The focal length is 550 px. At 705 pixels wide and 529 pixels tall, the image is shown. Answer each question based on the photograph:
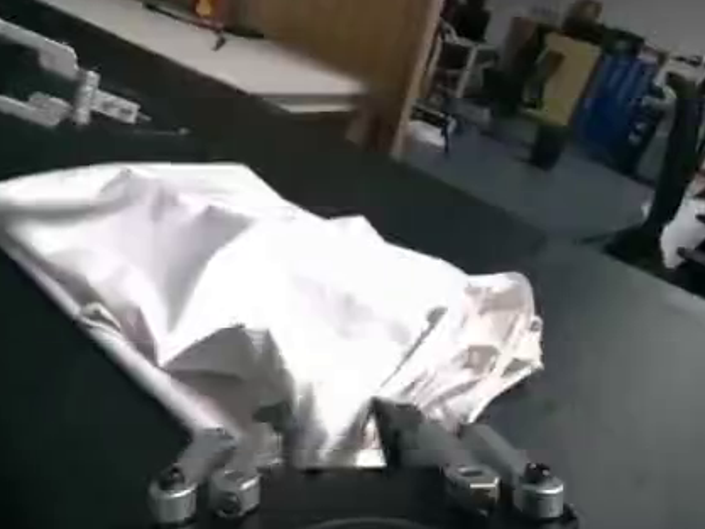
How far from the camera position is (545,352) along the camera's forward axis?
0.382 meters

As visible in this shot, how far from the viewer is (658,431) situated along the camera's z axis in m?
0.335

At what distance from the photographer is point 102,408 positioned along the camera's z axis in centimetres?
22.1

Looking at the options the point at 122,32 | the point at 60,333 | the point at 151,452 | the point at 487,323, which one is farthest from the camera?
the point at 122,32

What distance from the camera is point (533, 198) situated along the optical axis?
434.1 cm

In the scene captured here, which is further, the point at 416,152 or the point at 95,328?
the point at 416,152

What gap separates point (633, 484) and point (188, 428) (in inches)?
8.76

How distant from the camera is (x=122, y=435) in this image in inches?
8.36

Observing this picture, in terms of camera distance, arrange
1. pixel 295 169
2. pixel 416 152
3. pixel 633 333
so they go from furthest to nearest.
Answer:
1. pixel 416 152
2. pixel 295 169
3. pixel 633 333

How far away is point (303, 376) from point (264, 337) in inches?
1.03

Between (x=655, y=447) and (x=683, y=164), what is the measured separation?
4.711ft

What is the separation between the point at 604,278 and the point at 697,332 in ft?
0.296

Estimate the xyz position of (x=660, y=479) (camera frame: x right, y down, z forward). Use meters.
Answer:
(0.160, 0.112, 0.295)

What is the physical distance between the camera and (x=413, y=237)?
1.650 ft

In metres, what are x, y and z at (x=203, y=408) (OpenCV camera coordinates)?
(-0.064, 0.061, 0.230)

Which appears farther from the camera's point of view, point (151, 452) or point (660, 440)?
point (660, 440)

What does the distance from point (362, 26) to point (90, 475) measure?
1573mm

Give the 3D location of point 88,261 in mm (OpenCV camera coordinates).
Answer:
(-139, -2, 278)

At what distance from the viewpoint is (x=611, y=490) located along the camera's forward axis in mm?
275

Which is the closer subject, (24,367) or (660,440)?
(24,367)

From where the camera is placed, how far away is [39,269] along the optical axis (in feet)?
0.920

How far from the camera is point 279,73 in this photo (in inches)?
43.83

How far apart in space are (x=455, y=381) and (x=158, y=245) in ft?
0.560
